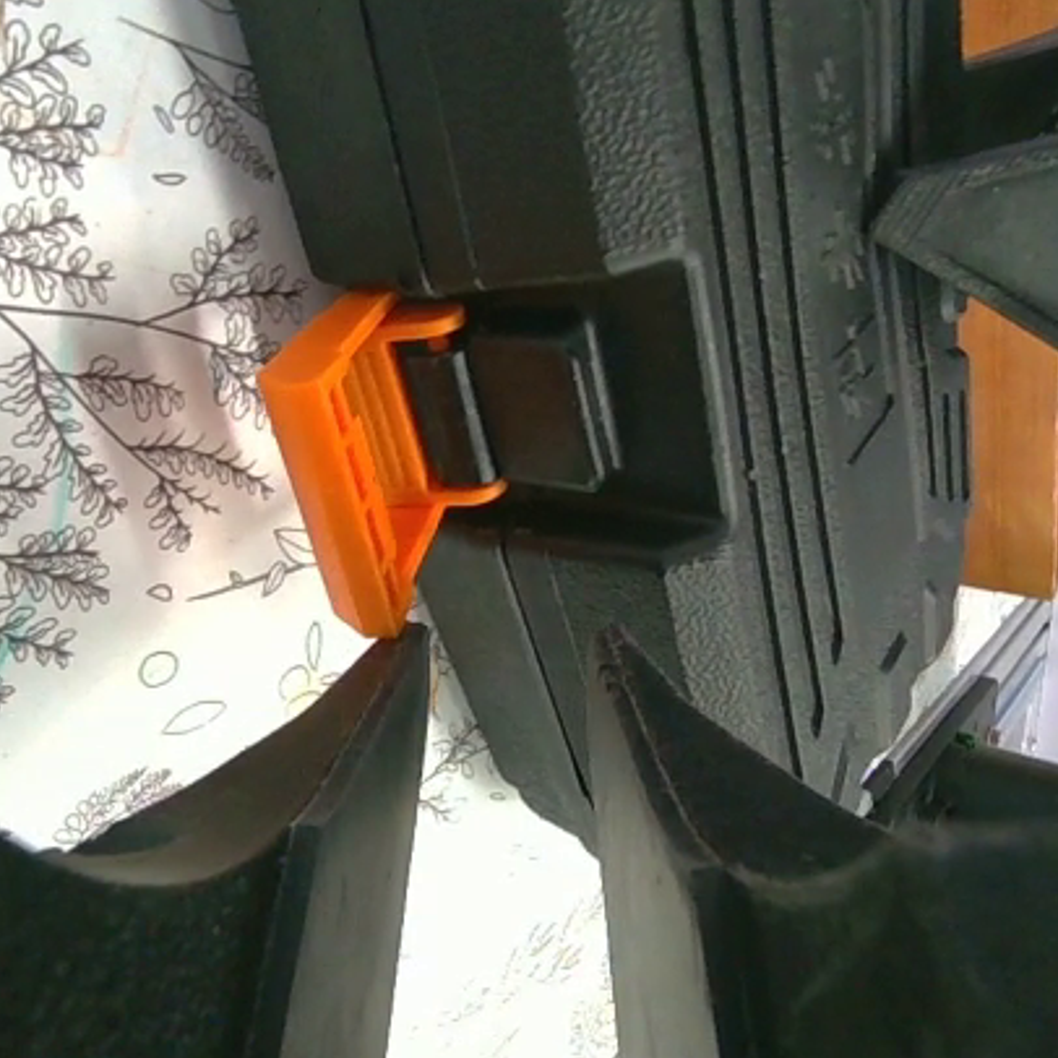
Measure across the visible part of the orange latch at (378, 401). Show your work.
Real size ≈ 3.9 cm
Edge pixels: (344, 295), (427, 553)
Apparent size = sqrt((427 - 344)^2 + (553 - 295)^2) = 271 px
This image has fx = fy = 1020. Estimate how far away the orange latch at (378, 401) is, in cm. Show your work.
Depth = focal length * real size / apparent size = 1020 * 3.9 / 271 = 14.7 cm
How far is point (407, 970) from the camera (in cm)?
20.9
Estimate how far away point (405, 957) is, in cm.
20.8
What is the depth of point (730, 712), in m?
0.166
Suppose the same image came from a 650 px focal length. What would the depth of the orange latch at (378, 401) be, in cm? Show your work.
Depth = focal length * real size / apparent size = 650 * 3.9 / 271 = 9.4 cm
